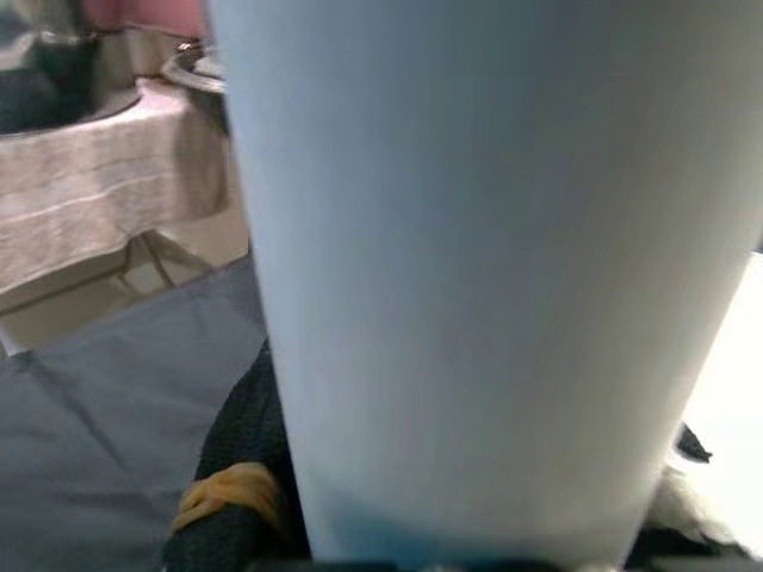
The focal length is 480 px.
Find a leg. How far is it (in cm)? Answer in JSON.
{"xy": [477, 274], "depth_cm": 4.4}
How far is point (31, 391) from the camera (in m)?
0.278
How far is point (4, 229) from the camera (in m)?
0.558
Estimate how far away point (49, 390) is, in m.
0.280
